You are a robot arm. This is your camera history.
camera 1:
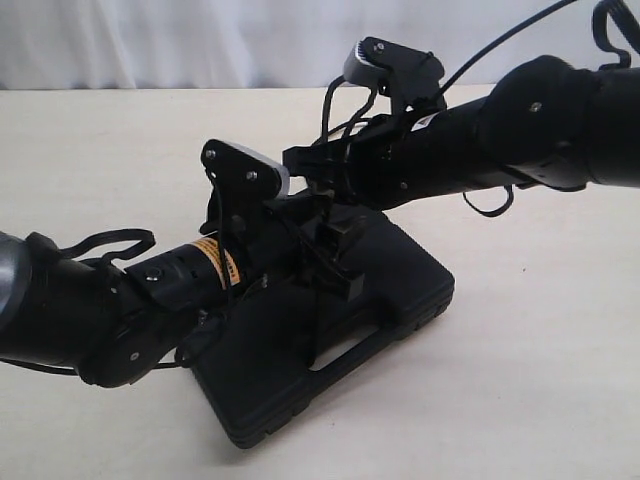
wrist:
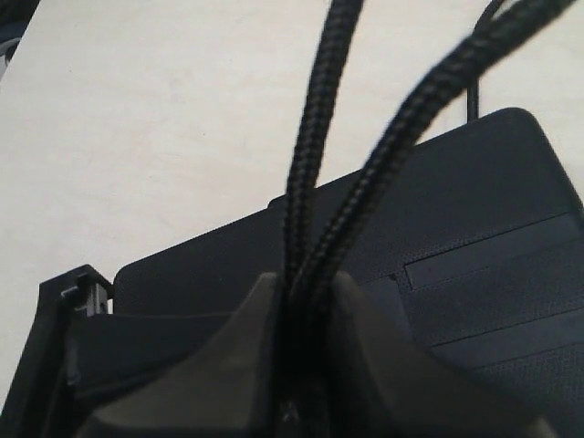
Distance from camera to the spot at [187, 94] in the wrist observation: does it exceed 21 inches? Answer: No
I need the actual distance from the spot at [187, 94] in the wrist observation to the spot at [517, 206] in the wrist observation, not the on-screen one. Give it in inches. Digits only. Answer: 12.1
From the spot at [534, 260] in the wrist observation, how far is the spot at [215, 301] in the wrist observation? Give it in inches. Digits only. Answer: 6.5
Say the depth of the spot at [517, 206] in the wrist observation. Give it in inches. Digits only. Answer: 8.0
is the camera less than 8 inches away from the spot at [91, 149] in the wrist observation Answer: No
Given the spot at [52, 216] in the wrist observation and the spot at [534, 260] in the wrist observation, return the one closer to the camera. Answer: spot at [534, 260] in the wrist observation
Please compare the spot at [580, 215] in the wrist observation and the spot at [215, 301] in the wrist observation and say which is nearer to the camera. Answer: spot at [580, 215] in the wrist observation
